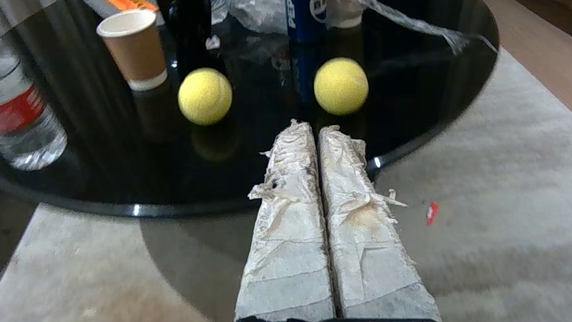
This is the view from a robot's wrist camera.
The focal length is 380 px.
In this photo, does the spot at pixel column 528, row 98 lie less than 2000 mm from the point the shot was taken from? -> Yes
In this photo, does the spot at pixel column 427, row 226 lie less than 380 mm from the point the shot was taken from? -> No
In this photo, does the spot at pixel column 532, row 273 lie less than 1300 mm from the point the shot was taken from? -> Yes
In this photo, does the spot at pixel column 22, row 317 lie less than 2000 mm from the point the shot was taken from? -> Yes
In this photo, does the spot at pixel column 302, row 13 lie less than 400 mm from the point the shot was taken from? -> No
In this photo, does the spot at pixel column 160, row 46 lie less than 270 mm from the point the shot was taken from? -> No
